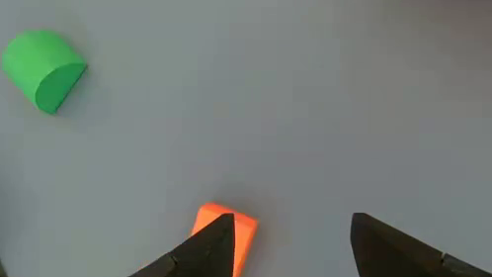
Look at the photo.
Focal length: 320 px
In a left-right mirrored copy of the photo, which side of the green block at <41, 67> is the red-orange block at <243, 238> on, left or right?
left
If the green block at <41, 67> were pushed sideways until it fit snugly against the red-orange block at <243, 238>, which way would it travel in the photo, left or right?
right
